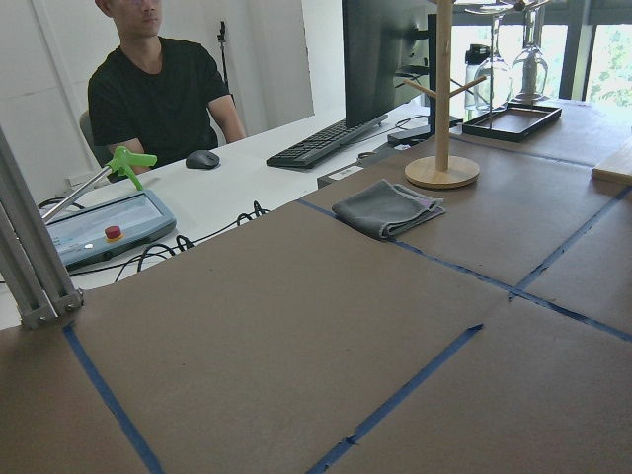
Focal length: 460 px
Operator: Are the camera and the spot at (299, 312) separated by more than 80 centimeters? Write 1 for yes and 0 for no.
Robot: 0
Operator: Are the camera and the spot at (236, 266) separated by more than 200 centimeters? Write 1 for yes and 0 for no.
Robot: 0
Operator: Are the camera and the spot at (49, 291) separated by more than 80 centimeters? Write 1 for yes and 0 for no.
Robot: 0
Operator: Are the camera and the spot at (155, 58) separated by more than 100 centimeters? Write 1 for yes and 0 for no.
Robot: 1
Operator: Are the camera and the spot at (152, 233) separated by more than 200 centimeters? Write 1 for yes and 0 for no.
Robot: 0
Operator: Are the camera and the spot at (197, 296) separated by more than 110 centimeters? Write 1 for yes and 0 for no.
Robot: 0
